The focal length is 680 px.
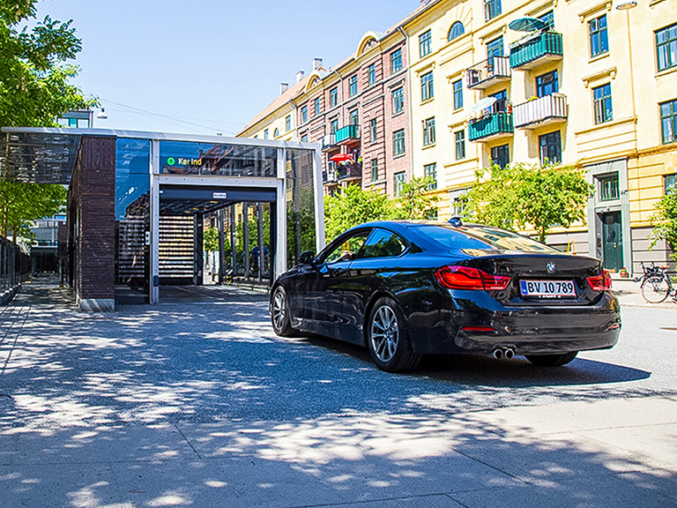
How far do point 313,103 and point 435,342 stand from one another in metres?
51.8

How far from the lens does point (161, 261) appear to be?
3062cm

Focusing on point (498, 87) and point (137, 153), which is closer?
point (137, 153)

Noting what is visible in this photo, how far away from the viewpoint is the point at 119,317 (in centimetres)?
1225

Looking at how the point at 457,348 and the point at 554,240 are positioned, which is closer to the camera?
the point at 457,348

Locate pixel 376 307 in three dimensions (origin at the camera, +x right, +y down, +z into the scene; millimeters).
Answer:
(367, 510, 6500)

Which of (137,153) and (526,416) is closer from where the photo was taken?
(526,416)

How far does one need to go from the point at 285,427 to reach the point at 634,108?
25.6m

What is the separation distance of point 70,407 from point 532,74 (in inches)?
1199

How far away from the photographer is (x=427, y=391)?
559 cm

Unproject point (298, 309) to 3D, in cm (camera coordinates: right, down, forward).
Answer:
(-49, 67, 829)

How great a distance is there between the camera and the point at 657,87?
83.0 ft

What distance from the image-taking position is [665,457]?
370cm

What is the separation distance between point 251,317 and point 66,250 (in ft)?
51.8

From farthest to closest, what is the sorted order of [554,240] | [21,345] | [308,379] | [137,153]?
1. [554,240]
2. [137,153]
3. [21,345]
4. [308,379]

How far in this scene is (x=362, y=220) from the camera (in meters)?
31.1

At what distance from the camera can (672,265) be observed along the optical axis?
80.6 feet

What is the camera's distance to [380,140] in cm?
4444

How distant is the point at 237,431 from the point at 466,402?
185cm

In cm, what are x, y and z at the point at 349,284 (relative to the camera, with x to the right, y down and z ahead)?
(11, 31, 703)

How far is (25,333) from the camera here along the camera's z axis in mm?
9430

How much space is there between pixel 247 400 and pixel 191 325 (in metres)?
5.79

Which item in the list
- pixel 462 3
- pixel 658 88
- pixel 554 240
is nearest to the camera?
pixel 658 88
